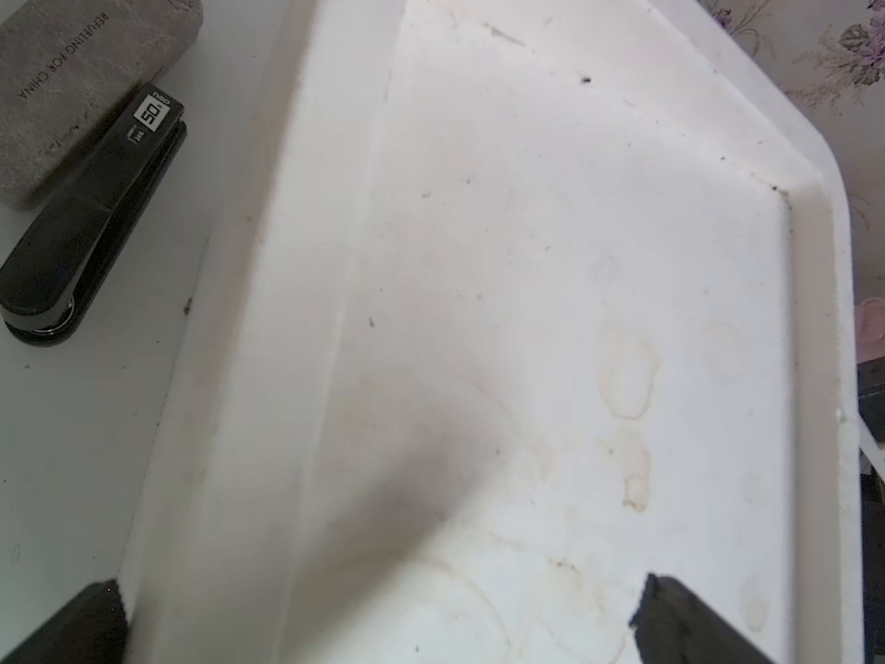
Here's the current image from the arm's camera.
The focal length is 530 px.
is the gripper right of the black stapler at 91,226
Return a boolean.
True
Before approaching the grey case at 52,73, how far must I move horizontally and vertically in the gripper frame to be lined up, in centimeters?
Left: 18.4 centimeters, then up: 6.5 centimeters.
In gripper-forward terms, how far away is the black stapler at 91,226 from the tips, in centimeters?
19.5 centimeters.
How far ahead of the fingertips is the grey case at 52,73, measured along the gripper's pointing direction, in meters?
0.251 meters.
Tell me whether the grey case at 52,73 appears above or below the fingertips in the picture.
Above.
